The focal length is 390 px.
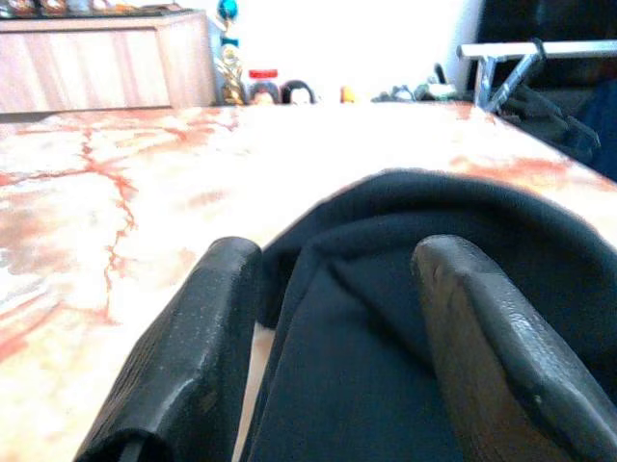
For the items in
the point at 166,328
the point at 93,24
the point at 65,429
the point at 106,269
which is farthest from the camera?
the point at 93,24

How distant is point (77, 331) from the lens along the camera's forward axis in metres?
0.229

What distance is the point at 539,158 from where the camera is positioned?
473mm

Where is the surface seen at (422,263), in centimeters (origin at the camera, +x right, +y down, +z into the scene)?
(2.7, 0.8, 9.5)

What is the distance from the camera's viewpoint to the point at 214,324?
0.063 metres

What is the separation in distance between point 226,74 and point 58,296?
1145 millimetres

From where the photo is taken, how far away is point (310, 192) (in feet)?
1.280

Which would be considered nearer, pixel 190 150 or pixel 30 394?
pixel 30 394

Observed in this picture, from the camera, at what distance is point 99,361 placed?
0.690 feet

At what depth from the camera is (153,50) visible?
0.784 meters

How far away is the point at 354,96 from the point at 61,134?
960 millimetres

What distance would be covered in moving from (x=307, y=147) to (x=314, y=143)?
20 millimetres

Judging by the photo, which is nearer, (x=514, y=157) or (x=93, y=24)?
(x=514, y=157)

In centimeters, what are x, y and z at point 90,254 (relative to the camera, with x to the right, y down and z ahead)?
(-17.3, 1.8, 30.0)

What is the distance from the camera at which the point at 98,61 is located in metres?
0.791

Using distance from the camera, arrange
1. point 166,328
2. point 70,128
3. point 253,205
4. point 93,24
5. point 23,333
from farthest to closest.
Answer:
point 93,24 → point 70,128 → point 253,205 → point 23,333 → point 166,328

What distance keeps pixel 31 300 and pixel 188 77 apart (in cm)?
80.7

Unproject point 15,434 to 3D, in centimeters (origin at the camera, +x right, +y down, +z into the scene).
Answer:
(-13.4, 9.2, 17.5)

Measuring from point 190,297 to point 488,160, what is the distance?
46.9 centimetres

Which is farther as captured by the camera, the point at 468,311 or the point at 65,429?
the point at 65,429

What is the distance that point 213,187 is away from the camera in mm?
409

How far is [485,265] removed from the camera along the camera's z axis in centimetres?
7.8

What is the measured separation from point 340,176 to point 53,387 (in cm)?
31.4
